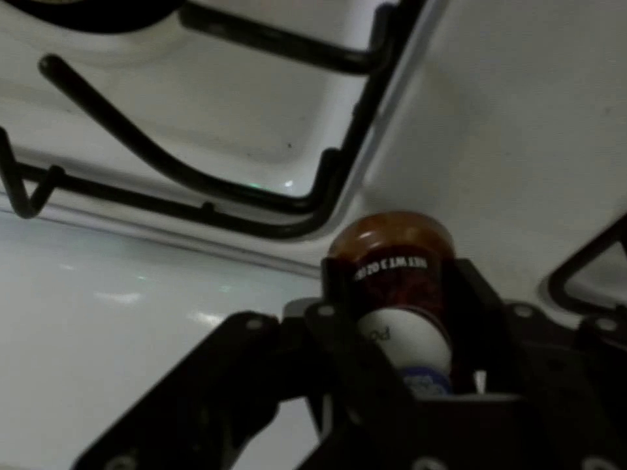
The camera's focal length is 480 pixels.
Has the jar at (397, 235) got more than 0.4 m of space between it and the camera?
no
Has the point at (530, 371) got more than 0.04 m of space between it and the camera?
yes
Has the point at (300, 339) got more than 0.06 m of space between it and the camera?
yes
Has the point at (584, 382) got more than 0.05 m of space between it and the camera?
yes
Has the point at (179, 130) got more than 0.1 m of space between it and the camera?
yes
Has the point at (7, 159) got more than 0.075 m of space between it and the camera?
yes
